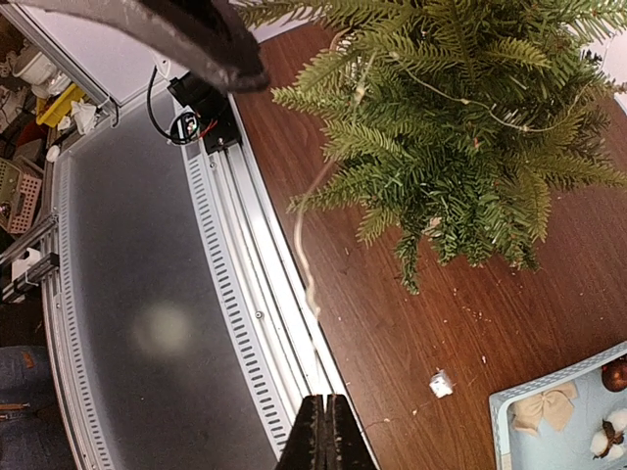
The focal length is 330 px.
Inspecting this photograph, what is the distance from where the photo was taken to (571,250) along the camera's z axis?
0.394 m

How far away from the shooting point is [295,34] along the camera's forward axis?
25.14 inches

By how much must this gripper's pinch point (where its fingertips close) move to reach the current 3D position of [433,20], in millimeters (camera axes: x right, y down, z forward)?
(56, -160, 43)

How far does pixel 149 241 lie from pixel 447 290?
49.0 centimetres

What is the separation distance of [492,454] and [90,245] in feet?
2.571

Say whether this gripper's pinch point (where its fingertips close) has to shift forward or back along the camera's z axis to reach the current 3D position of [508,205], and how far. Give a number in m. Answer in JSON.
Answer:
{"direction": "forward", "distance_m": 0.105}

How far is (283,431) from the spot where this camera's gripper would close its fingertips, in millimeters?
381

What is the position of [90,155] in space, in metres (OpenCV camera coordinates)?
(-0.548, -0.186, 0.657)

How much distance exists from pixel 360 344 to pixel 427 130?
29.0 centimetres

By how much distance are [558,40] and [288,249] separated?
421mm

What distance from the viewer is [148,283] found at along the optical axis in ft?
1.678

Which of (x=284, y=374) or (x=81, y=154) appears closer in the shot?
(x=284, y=374)

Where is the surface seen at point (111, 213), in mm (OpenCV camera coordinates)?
(-416, -37, 579)

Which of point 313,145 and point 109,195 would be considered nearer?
point 313,145

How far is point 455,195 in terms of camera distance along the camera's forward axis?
0.241m

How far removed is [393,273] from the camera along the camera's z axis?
44.1 cm

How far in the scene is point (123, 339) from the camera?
0.487m

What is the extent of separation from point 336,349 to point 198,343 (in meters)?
0.209

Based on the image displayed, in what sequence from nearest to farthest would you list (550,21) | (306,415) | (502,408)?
(306,415)
(550,21)
(502,408)

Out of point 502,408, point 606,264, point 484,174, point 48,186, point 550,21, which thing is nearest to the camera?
point 550,21

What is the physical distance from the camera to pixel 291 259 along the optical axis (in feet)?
1.564

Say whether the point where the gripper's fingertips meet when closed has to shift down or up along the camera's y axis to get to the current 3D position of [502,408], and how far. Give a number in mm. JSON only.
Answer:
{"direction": "down", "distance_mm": 136}

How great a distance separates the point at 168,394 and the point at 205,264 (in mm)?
218

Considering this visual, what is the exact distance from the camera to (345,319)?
43.5 centimetres

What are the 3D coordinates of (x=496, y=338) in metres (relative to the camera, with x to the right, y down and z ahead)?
(0.237, 0.141, 0.385)

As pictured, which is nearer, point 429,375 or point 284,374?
point 429,375

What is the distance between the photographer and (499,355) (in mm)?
377
